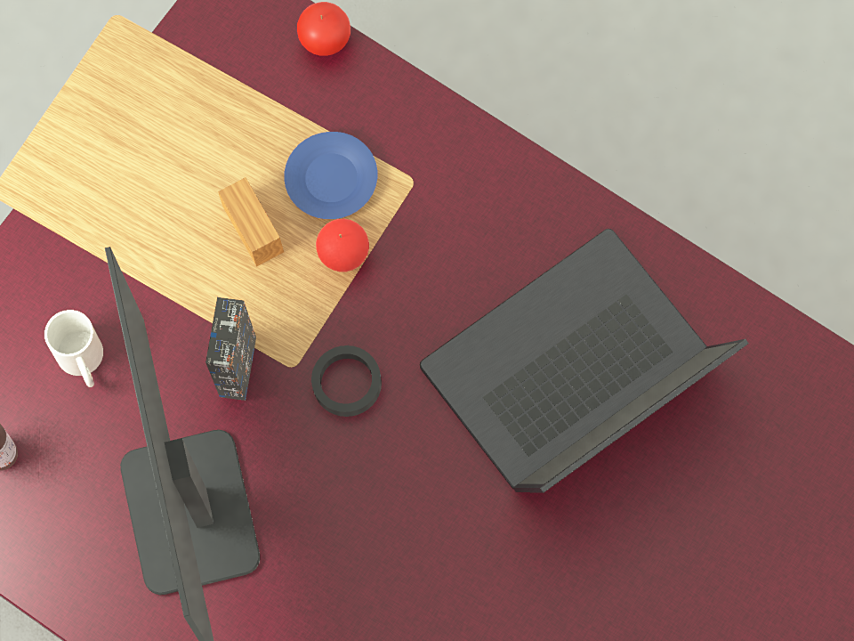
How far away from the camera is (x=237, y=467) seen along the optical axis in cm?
394.9

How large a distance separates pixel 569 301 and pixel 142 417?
0.77 metres

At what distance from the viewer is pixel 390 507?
12.896ft

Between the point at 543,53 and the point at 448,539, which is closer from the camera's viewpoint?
the point at 448,539

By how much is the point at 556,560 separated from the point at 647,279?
1.447ft

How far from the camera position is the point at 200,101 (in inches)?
162.91

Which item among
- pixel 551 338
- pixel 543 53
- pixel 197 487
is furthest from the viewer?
pixel 543 53

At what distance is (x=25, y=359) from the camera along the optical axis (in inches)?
158.42

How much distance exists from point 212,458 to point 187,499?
0.19 metres

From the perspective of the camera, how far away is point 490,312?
4003mm

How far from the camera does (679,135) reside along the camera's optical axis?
16.111 feet

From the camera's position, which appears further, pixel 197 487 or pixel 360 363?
pixel 360 363

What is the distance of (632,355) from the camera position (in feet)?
13.03

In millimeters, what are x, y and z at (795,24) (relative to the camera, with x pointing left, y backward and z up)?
(-672, -4968, 539)

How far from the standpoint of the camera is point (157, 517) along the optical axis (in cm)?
393.1

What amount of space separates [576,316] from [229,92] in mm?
638

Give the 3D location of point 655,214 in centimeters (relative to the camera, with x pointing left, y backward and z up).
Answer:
(-40.7, -486.7, 19.0)

